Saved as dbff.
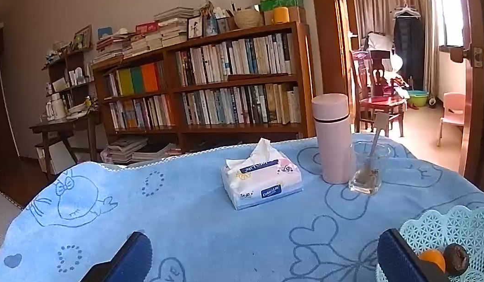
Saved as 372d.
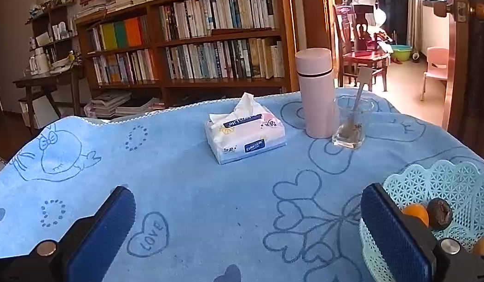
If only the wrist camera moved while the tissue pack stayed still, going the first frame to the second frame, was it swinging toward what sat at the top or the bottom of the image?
the bottom
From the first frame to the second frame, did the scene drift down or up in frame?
up
